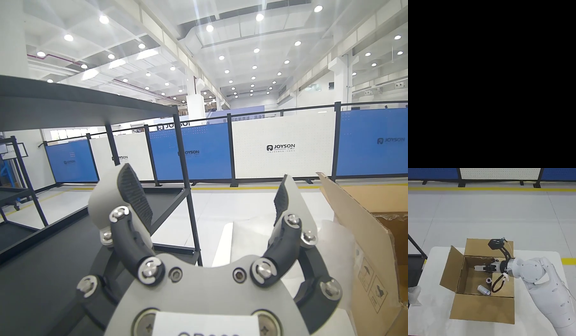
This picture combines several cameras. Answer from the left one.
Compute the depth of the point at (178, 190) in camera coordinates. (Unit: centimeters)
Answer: 67.8 centimeters
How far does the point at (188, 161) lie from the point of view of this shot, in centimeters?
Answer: 263.5 centimeters
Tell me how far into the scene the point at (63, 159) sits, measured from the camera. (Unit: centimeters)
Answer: 304.8 centimeters
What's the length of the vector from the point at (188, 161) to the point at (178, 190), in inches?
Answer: 77.9 inches
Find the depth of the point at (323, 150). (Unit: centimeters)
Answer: 209.1 centimeters
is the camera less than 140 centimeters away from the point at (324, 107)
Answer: No
